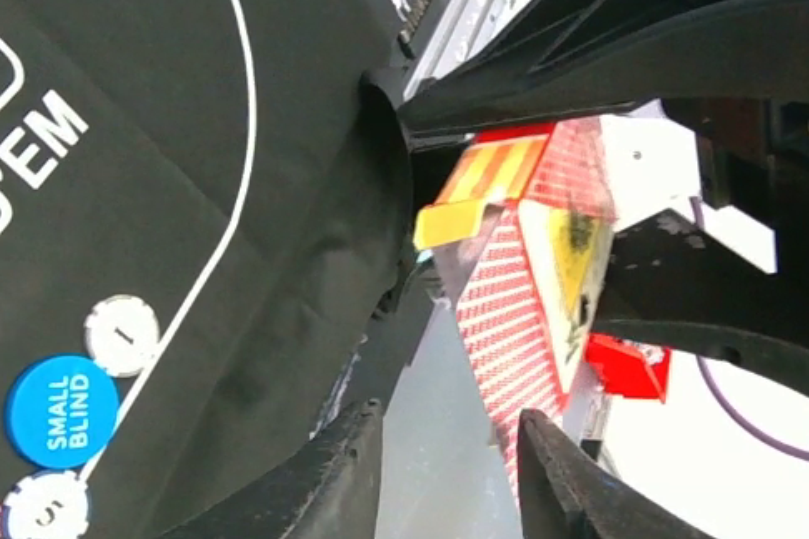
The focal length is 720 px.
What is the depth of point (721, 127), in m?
0.200
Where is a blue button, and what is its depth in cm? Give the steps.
Location: (60, 413)
Edge pixels: (5, 411), (117, 411)
Size in pixels = 117 - 5 = 112 px
Actual size ≈ 4.8 cm
Depth = focal length * actual size / size in pixels = 720 * 4.8 / 112 = 30.9 cm
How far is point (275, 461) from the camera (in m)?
0.439
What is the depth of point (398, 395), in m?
0.553
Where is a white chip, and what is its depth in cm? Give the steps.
Location: (45, 514)
Edge pixels: (4, 501), (88, 514)
Size in pixels = sqrt((88 - 4)^2 + (514 - 501)^2) = 85 px
Actual size ≈ 3.6 cm
Depth = focal length * actual size / size in pixels = 720 * 3.6 / 85 = 30.5 cm
